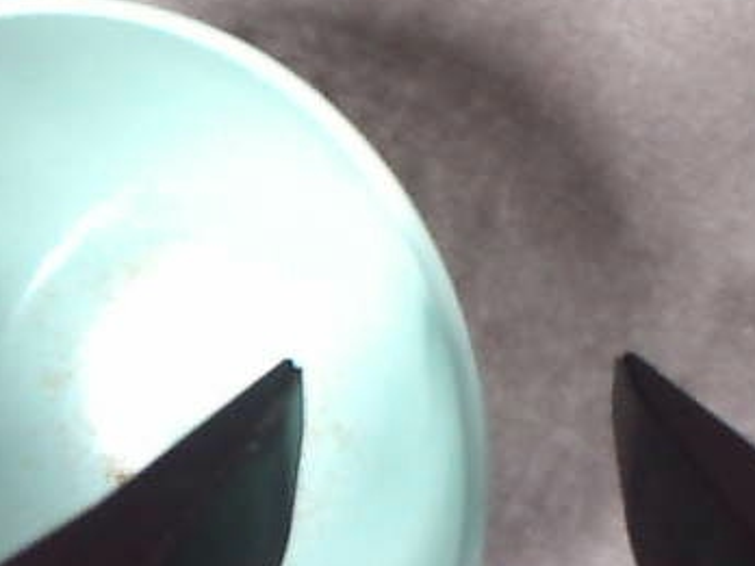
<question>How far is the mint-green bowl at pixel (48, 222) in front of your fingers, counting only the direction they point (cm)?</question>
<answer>4.9cm</answer>
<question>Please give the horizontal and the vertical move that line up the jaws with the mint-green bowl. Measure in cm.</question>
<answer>7.0cm left, 0.1cm up</answer>
